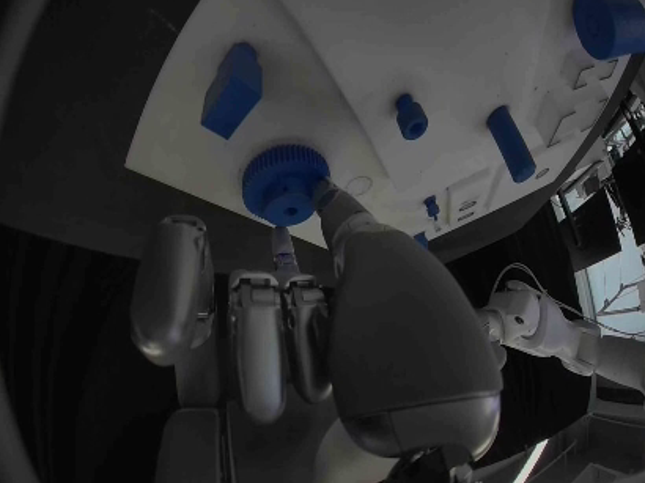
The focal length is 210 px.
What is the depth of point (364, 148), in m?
0.13
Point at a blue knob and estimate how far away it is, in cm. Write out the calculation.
Location: (411, 118)
Endpoints: (399, 97), (419, 136)
Apparent size = sqrt((419 - 399)**2 + (136 - 97)**2) = 44 px
Physical size ~ 1.7 cm
Depth = focal length * physical size / apparent size = 210 * 1.7 / 44 = 8.1 cm
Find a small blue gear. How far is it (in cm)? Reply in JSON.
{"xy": [277, 184], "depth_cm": 11.9}
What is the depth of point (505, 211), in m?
0.33
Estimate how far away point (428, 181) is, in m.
0.18
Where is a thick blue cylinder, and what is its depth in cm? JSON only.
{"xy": [516, 156], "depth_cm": 9.0}
